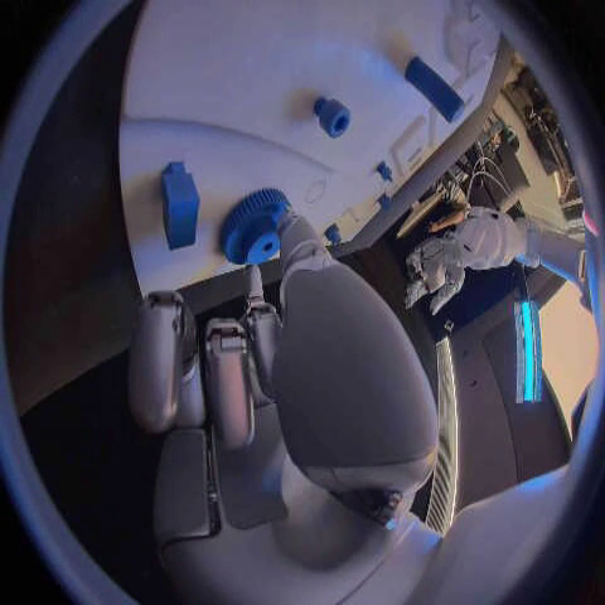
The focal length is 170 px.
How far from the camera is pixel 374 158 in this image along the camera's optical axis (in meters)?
0.147

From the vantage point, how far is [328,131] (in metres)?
0.061

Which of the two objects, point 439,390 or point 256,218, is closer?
point 256,218

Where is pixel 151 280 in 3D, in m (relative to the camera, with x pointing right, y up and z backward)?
(-0.105, 0.013, -0.095)

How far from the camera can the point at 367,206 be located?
0.842 feet

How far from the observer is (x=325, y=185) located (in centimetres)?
14.5

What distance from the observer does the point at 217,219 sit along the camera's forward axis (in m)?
0.101

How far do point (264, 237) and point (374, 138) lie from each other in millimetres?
119

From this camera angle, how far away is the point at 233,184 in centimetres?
8.7

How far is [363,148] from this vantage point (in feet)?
0.380

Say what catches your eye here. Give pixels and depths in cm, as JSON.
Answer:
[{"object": "gear", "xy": [257, 230], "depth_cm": 11.0}, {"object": "blue block", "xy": [180, 203], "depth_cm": 4.9}]

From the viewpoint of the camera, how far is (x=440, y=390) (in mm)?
1460

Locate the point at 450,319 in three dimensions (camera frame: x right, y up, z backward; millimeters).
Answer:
(2436, -218, -2048)

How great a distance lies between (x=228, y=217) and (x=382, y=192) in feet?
0.842

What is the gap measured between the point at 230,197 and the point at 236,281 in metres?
0.125

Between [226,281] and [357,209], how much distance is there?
0.211 m

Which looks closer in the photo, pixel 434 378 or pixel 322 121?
pixel 322 121

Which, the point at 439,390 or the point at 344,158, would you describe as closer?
the point at 344,158
